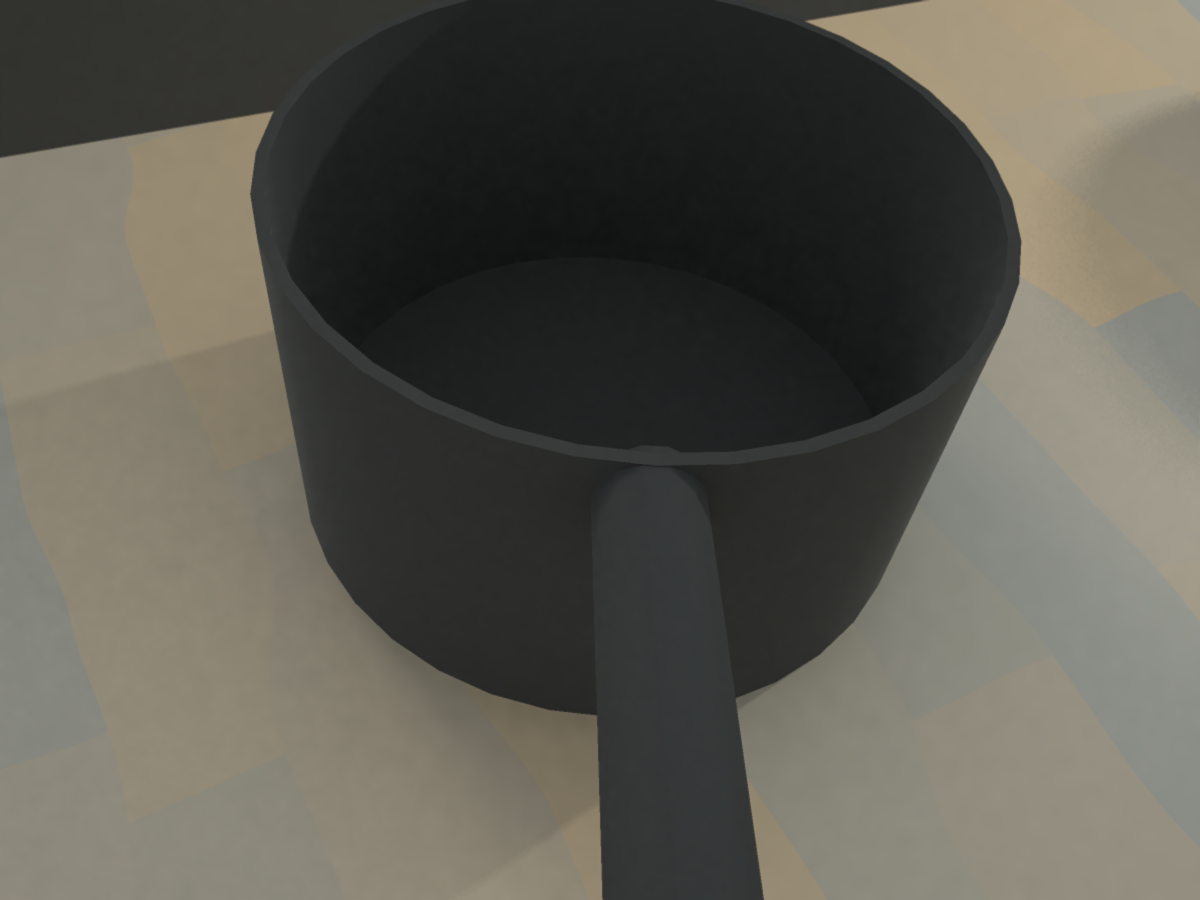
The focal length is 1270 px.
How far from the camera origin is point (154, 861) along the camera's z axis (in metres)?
0.27

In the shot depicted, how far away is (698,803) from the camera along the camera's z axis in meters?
0.17

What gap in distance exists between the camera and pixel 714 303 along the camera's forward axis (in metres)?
0.39

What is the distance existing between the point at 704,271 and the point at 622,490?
0.19 metres

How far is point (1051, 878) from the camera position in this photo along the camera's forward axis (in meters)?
0.28

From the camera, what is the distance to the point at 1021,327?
404 mm

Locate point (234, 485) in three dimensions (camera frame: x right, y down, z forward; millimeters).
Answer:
(-97, 9, 336)

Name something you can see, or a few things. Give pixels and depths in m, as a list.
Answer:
- pot (625,312): 0.387 m

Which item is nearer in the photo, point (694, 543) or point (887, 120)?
point (694, 543)

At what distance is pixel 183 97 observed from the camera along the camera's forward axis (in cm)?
72.9

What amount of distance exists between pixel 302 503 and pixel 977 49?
13.51 inches

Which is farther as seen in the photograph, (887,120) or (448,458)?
(887,120)

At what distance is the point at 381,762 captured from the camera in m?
0.29

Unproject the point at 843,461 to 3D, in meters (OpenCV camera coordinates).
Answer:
(0.046, 0.002, 0.240)

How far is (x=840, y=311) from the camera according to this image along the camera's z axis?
37.1 cm

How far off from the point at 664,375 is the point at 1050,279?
0.475 feet

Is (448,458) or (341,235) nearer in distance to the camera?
(448,458)

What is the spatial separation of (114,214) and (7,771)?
0.19 metres
